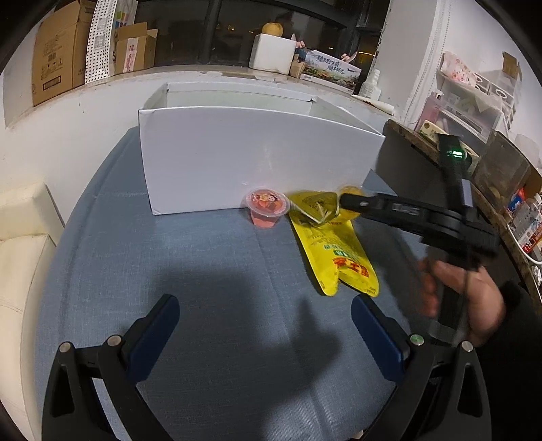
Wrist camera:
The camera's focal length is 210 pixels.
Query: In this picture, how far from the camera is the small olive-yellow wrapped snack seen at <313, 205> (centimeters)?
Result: 22.0 centimeters
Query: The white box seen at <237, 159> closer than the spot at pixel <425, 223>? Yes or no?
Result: no
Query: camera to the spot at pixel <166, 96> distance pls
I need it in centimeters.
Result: 26.4 centimeters
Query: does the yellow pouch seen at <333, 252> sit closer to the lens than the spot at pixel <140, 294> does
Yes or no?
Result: no
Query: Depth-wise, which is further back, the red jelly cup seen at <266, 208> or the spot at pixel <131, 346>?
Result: the red jelly cup seen at <266, 208>
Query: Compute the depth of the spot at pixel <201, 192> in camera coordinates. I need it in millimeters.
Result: 210 millimeters
